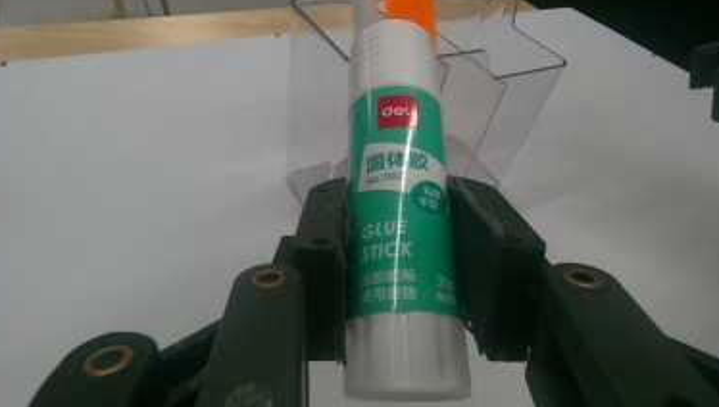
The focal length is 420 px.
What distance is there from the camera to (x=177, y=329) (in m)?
0.174

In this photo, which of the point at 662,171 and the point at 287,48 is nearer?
the point at 662,171

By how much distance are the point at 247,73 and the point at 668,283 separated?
1.020 feet

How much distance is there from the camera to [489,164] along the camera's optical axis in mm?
239

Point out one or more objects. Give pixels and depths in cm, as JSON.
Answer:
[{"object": "glue stick", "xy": [400, 208], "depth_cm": 8.3}]

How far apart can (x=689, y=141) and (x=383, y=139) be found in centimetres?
37.4

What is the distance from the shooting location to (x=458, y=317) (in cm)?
7.8

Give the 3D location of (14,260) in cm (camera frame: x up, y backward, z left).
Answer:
(-2.6, -18.5, 15.6)

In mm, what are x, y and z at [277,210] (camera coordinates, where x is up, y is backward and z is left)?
(-4, -230, 45)

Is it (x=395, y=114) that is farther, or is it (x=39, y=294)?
(x=39, y=294)

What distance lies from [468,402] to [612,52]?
0.445 meters

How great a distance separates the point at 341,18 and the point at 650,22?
823mm

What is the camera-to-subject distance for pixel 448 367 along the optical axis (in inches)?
2.86

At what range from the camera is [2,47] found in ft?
1.102

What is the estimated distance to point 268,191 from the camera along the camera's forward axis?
0.239 meters

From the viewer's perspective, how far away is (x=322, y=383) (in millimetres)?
168

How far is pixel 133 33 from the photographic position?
381mm

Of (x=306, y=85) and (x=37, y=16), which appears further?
(x=37, y=16)
